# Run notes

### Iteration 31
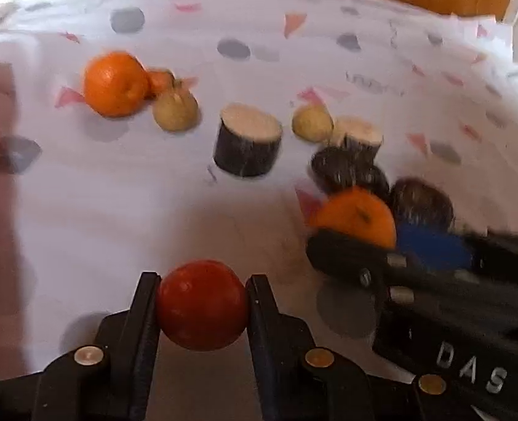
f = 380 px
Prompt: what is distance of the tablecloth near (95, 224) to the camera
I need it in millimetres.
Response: 159 millimeters


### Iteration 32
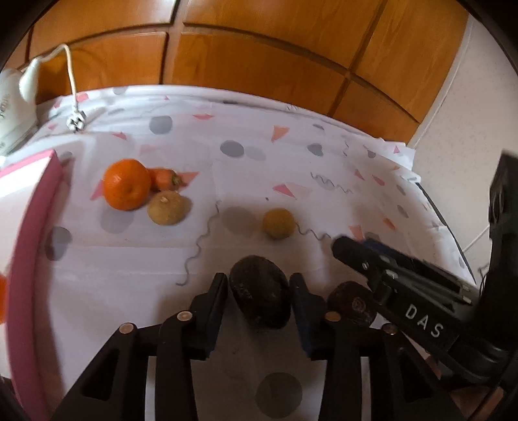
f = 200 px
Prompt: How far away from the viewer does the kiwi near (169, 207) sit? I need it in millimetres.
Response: 129 millimeters

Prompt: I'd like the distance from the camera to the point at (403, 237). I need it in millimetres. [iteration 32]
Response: 235 millimeters

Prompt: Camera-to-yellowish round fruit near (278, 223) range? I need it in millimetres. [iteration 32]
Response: 158 millimeters

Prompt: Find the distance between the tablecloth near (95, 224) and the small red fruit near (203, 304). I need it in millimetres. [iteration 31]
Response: 85 millimeters

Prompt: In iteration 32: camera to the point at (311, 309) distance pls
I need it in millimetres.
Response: 83 millimeters

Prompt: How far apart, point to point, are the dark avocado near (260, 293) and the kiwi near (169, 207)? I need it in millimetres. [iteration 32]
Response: 85 millimeters

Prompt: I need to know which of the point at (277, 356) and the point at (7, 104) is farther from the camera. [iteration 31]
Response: the point at (7, 104)

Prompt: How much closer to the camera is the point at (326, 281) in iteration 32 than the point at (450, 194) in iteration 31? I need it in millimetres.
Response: 90 millimeters

